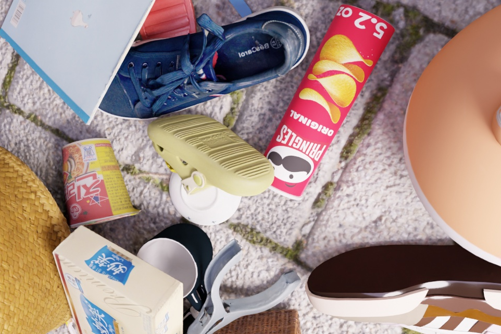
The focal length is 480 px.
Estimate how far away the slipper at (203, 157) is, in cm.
59.4
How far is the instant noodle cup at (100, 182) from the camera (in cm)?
66.1
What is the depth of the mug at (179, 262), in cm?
64.1
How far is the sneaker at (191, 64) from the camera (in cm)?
56.6
